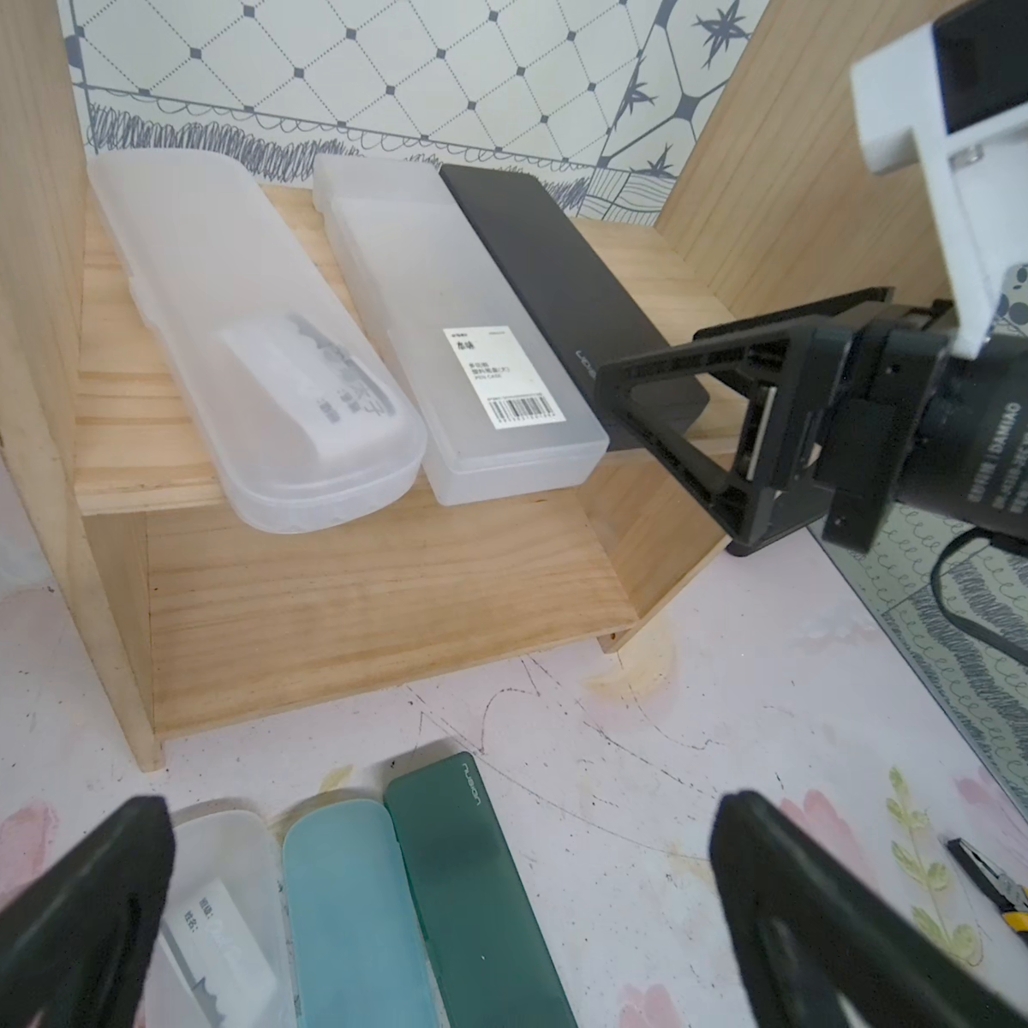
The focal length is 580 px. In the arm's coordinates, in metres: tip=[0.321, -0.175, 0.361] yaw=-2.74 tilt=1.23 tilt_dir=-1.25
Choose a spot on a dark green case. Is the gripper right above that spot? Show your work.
Dark green case: at (490, 958)
Spot straight below the gripper: (313, 1002)
Gap right in the image ≈ 0.104 m
Gap up in the image ≈ 0.021 m
Image right, in the arm's axes = (cos(yaw), sin(yaw)) = (cos(-2.74), sin(-2.74)) = (-0.920, -0.391)
Image up, in the arm's axes = (-sin(yaw), cos(yaw)) = (0.391, -0.920)
Move = gap right * image right + gap up * image up = 0.104 * (-0.920, -0.391) + 0.021 * (0.391, -0.920) = (-0.087, -0.060) m
Goal = tip + move = (0.321, -0.175) + (-0.087, -0.060) = (0.234, -0.235) m
Distance to move = sqrt((-0.087)^2 + (-0.060)^2) = 0.106 m
Lined up (within 0.02 m)? 0.106 >= 0.02, so no
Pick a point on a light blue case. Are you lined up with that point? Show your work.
Light blue case: at (359, 947)
Spot straight below the gripper: (313, 1002)
Gap right in the image ≈ 0.024 m
Gap up in the image ≈ 0.025 m
Image right, in the arm's axes = (cos(yaw), sin(yaw)) = (cos(-2.74), sin(-2.74)) = (-0.920, -0.391)
Image up, in the arm's axes = (-sin(yaw), cos(yaw)) = (0.391, -0.920)
Move = gap right * image right + gap up * image up = 0.024 * (-0.920, -0.391) + 0.025 * (0.391, -0.920) = (-0.012, -0.032) m
Goal = tip + move = (0.321, -0.175) + (-0.012, -0.032) = (0.309, -0.207) m
Distance to move = sqrt((-0.012)^2 + (-0.032)^2) = 0.034 m
Lined up (within 0.02 m)? 0.034 >= 0.02, so no
